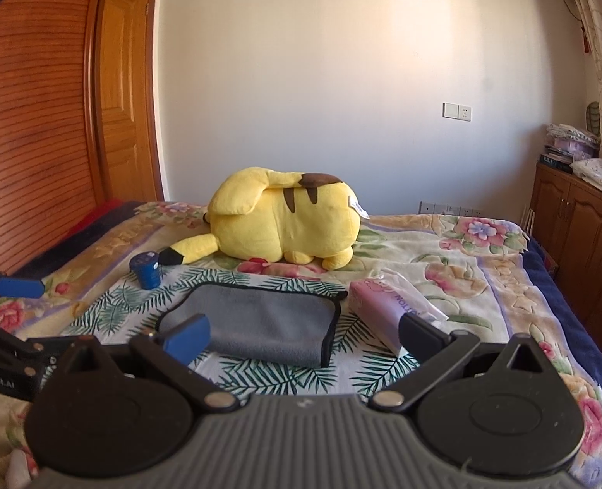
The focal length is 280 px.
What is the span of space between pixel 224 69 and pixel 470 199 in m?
1.639

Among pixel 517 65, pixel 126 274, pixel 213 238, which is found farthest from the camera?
pixel 517 65

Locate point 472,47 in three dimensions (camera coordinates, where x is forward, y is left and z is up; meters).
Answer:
(1.067, -0.921, 1.072)

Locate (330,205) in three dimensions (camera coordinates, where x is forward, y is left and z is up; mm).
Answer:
(632, -66, 88)

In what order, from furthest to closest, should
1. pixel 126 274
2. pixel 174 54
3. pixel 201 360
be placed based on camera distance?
pixel 174 54, pixel 126 274, pixel 201 360

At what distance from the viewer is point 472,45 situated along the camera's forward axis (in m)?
1.062

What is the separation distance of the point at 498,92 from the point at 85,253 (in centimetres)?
196.2

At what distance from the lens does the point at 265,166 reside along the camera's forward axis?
65.60 inches

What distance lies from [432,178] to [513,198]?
1.807ft

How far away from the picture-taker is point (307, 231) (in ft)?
2.135

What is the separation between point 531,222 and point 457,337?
1.736 meters

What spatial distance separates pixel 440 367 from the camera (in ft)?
0.216

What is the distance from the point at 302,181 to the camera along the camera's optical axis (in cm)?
65.2

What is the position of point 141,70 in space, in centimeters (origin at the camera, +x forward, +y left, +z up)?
(139.1, 103.7, 112.9)

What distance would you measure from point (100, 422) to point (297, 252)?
0.638 m

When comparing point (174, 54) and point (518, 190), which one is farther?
point (174, 54)

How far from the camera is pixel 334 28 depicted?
1.221 m

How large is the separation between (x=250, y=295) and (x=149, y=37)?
1920 mm

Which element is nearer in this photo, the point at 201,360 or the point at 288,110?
the point at 201,360

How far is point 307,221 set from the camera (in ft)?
2.121

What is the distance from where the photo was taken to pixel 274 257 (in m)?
0.683

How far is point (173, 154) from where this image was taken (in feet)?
5.798

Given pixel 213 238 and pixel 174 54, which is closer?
pixel 213 238
